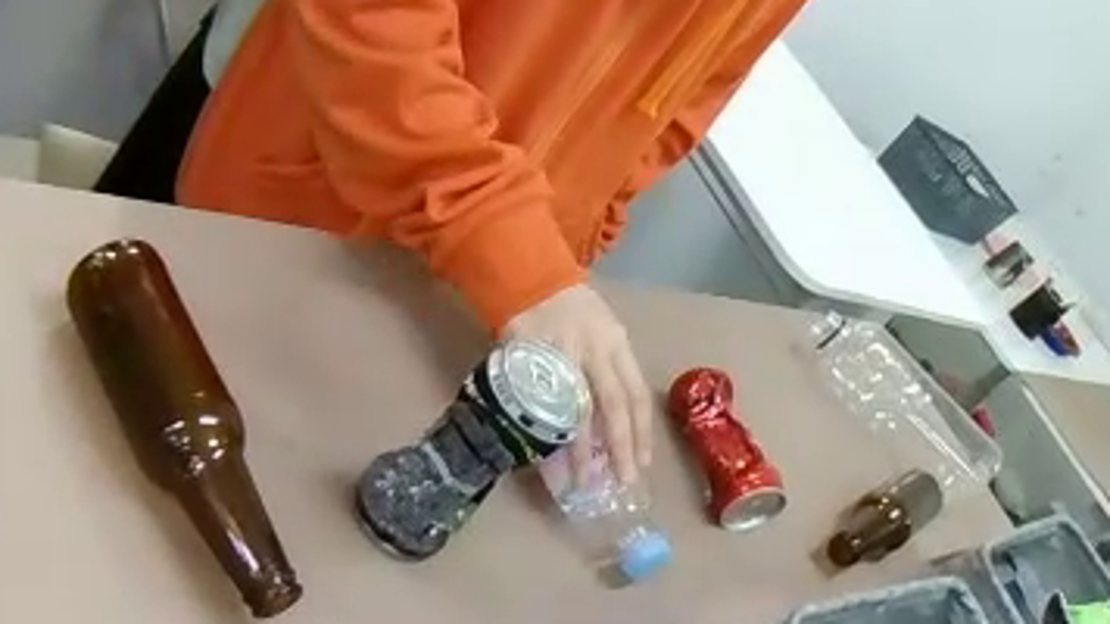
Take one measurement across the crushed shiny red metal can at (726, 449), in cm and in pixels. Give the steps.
Physical size: about 12.6 cm
Opposite edges: (693, 368), (755, 521)
Apparent size = sqrt((755 - 693)^2 + (521 - 368)^2) = 165 px
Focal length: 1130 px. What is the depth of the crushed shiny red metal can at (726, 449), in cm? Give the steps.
Distance from the camera = focal length * physical size / apparent size = 1130 * 12.6 / 165 = 86.3 cm
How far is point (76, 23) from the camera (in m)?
1.979
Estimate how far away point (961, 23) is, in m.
2.598
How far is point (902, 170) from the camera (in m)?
2.189
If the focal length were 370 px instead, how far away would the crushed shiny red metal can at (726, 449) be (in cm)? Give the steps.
Distance from the camera = focal length * physical size / apparent size = 370 * 12.6 / 165 = 28.3 cm
